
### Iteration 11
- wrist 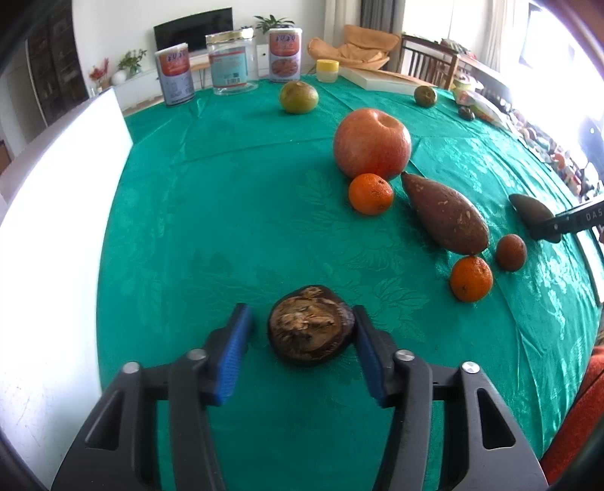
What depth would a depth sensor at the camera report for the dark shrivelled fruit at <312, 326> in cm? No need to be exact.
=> 9
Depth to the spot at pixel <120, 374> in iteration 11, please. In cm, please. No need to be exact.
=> 6

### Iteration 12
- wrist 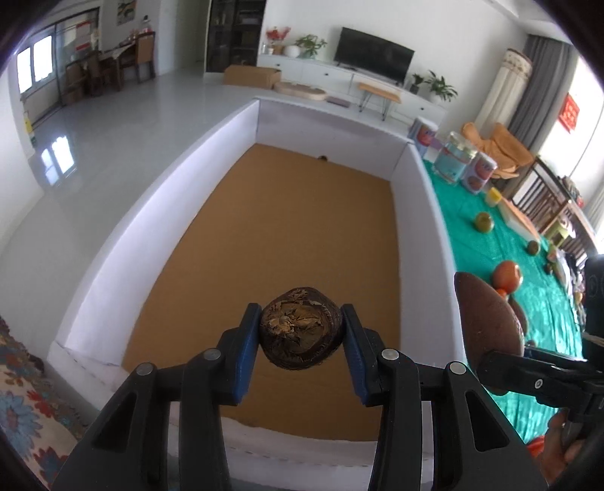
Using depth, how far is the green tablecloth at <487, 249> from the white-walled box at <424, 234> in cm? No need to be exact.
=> 30
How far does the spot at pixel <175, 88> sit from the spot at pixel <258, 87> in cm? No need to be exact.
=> 110

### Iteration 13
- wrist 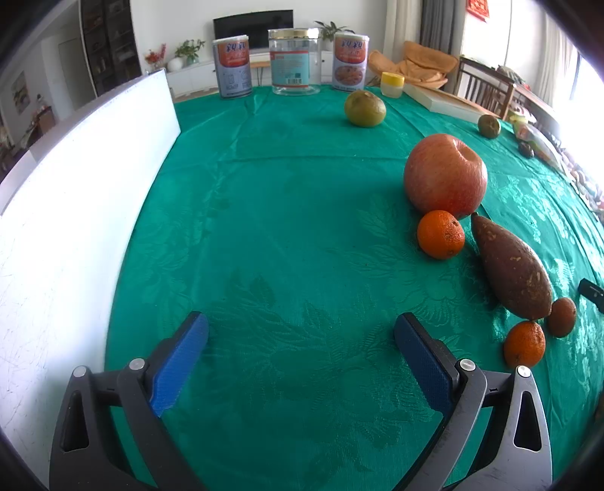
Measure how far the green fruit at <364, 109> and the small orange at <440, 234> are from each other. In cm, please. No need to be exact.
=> 18
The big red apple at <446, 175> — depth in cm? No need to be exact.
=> 12
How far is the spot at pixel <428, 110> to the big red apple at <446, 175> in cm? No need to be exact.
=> 34
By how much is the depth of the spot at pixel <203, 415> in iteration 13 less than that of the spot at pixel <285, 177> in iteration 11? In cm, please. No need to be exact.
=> 11

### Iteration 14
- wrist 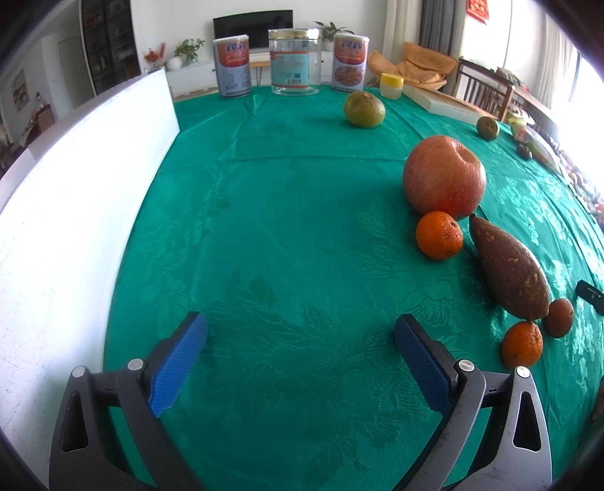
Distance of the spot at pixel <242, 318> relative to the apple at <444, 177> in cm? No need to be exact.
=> 15
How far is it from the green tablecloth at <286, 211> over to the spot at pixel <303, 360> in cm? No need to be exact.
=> 10
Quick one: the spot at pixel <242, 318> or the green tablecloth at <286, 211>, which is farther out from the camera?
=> green tablecloth at <286, 211>
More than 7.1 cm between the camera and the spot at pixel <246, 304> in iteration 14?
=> Yes.
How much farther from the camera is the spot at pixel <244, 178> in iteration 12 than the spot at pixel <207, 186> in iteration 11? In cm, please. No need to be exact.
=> 17
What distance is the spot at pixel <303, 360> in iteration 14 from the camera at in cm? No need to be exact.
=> 10
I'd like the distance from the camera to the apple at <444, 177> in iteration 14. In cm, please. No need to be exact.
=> 13
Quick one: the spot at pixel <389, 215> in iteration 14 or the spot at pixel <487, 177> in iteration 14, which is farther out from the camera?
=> spot at pixel <487, 177> in iteration 14
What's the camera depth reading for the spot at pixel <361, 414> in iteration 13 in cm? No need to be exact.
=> 9
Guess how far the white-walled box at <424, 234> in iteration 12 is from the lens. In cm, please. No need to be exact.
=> 25
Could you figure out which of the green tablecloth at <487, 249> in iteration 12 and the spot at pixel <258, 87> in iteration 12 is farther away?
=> spot at pixel <258, 87> in iteration 12
